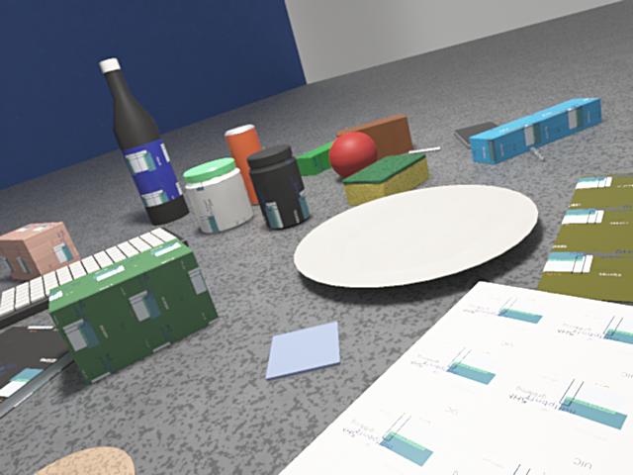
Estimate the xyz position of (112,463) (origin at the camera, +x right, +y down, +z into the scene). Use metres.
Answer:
(-0.130, 0.144, 0.298)

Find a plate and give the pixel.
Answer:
(415,236)

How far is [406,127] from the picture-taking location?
87.3 centimetres

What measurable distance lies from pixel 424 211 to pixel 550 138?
0.916ft

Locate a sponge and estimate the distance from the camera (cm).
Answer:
(387,178), 62.6 cm

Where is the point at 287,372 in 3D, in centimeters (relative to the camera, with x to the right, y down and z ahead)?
(-2.1, 9.8, 34.0)

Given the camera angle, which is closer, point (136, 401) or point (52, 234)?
point (136, 401)

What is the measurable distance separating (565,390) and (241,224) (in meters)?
0.57

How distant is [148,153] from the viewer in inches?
33.40

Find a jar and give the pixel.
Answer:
[219, 196]

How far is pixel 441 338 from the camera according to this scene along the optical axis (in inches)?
11.07

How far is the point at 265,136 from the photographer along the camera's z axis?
179.3 cm

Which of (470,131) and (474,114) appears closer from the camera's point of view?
(470,131)

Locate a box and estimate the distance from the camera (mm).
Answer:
[38,250], 732 mm

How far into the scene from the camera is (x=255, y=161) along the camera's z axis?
0.63 meters

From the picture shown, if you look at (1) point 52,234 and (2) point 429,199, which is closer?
(2) point 429,199

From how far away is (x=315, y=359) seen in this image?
345 millimetres

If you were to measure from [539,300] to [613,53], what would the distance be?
137.0cm

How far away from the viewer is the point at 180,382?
37.1cm

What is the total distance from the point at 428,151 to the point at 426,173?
0.18m

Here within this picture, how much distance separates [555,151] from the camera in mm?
652
